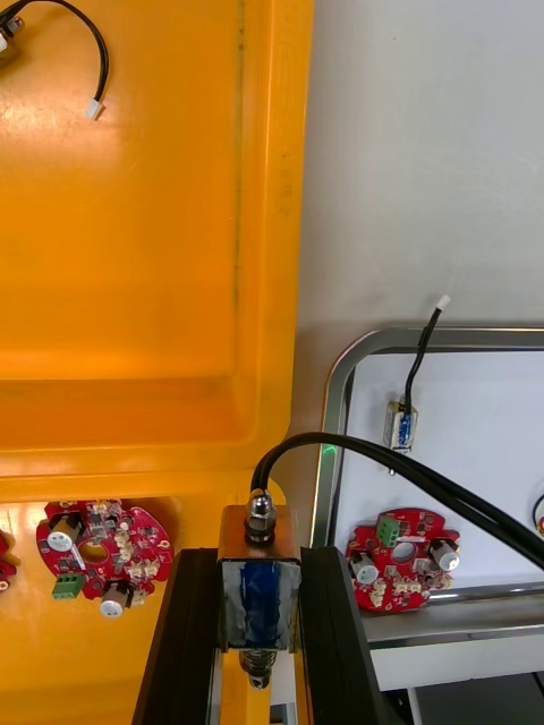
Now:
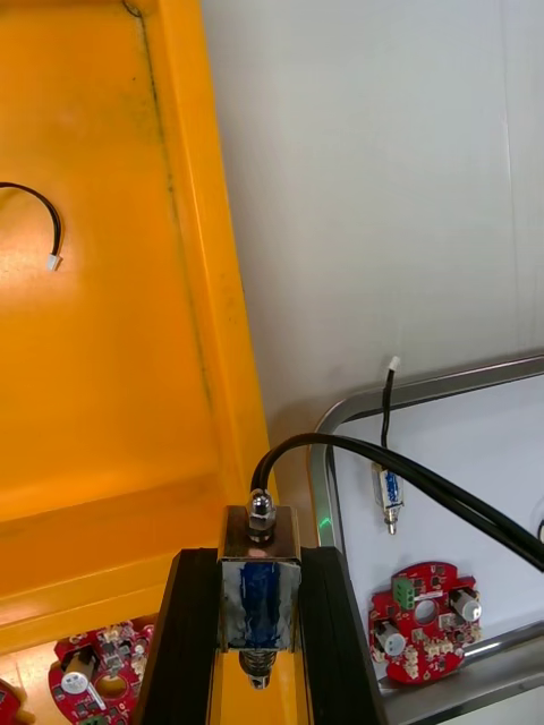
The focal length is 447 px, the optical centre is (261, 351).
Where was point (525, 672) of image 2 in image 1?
[482, 623]
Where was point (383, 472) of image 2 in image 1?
[399, 414]
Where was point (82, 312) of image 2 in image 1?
[118, 174]
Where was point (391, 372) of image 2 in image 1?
[437, 311]
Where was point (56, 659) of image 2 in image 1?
[45, 517]
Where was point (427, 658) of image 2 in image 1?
[394, 593]
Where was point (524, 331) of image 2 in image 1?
out of view
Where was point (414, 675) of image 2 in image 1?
[377, 604]
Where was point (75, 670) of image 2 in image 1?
[61, 530]
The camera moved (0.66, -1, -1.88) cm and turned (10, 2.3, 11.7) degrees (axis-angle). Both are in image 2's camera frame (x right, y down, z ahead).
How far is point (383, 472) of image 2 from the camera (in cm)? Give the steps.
Same point in image 1: (399, 414)
Lens distortion: small
Corrected for the turn = (399, 414) rotated by (-10, -2.3, -11.7) degrees = (402, 466)
Shift in x = 402 - 383 = 19 px
Pixels from centre = 402 - 261 = 141 px
Depth = (focal length * move right - pixels from centre * move ahead) / shift = (447 * 0.66 - 141 * (-1.88)) / 19 = (295.02 - (-265.08)) / 19 = 560.1 / 19 = 29.5 cm
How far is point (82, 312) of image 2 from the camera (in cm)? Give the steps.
Same point in image 1: (118, 174)
Lens distortion: small
Corrected for the turn = (118, 174) rotated by (-10, -2.3, -11.7) degrees = (81, 290)
Shift in y = 290 - 312 = -22 px
Pixels from centre = 290 - 351 = -61 px
Depth = (focal length * move down - pixels from centre * move ahead) / shift = (447 * (-1) - (-61) * (-1.88)) / (-22) = (-447 - 114.68) / (-22) = -561.68 / (-22) = 25.5 cm
